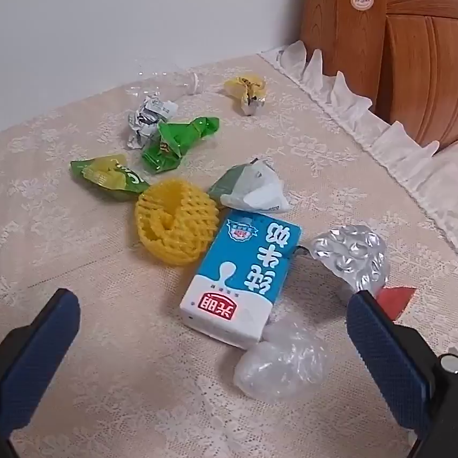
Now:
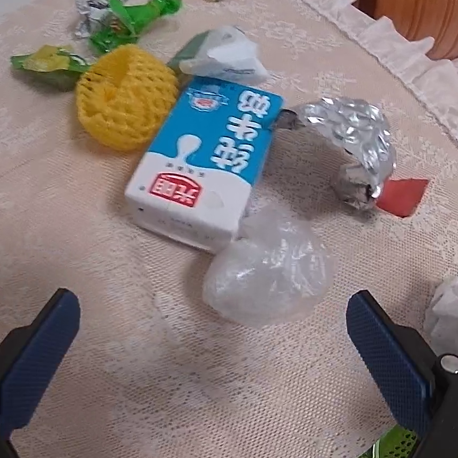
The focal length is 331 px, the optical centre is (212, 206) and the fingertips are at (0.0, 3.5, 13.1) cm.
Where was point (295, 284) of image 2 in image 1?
[299, 376]
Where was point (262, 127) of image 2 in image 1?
[283, 256]
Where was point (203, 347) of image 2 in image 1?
[231, 416]
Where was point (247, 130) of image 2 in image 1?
[271, 259]
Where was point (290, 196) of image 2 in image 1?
[303, 304]
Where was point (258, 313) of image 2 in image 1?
[273, 394]
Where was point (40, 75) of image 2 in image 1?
[99, 187]
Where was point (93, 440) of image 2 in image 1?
out of view
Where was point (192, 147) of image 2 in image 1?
[229, 272]
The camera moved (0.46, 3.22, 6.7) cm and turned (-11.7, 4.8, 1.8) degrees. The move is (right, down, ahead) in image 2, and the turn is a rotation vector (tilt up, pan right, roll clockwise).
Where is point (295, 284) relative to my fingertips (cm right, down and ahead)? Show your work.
In image 1: (299, 376)
Lens distortion: too large to triangulate
Depth by eye ≈ 14.7 cm
Right of the camera ≈ 3.8 cm
Down from the camera ≈ 3.6 cm
Offset = (right, down, depth) − fingertips = (3.8, 3.6, 14.7) − (0.0, 3.5, 13.1) = (3.8, 0.1, 1.6) cm
Would closing now pinch that exact spot? no
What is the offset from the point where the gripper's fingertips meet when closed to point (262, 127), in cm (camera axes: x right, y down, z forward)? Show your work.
In image 1: (283, 256)
Lens distortion: too large to triangulate
Depth by eye ≈ 19.2 cm
Right of the camera ≈ 3.0 cm
Down from the camera ≈ -4.7 cm
Offset = (right, down, depth) − fingertips = (3.0, -4.7, 19.2) − (0.0, 3.5, 13.1) = (3.0, -8.2, 6.1) cm
Would closing now pinch that exact spot? no
